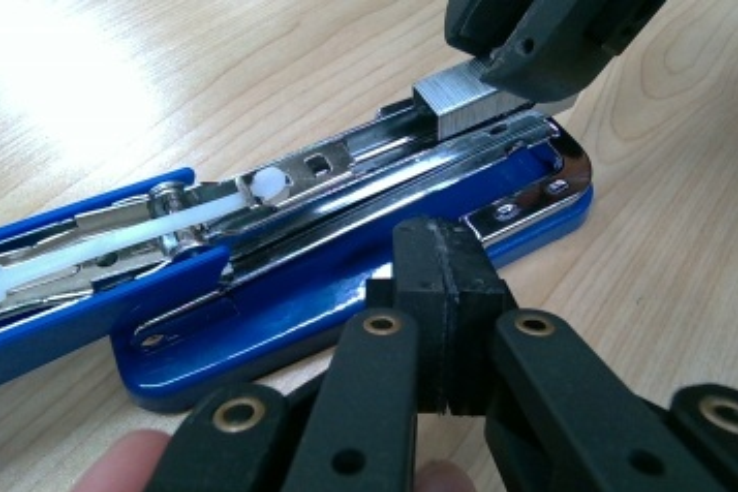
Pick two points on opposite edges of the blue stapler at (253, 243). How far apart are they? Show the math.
Real size ≈ 4.2 cm
Endpoints: (231, 179), (294, 359)
Size in the image = √((294 − 231)² + (359 − 179)²) = 191 px
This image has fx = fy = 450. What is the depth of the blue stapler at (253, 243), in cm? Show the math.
Depth = focal length × real size ÷ size in the image = 450 × 4.2 ÷ 191 = 9.9 cm
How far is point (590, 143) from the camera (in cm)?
15.2
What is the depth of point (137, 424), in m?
0.097
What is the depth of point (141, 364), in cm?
9.5
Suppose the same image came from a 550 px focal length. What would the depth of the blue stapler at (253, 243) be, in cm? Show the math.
Depth = focal length × real size ÷ size in the image = 550 × 4.2 ÷ 191 = 12.1 cm
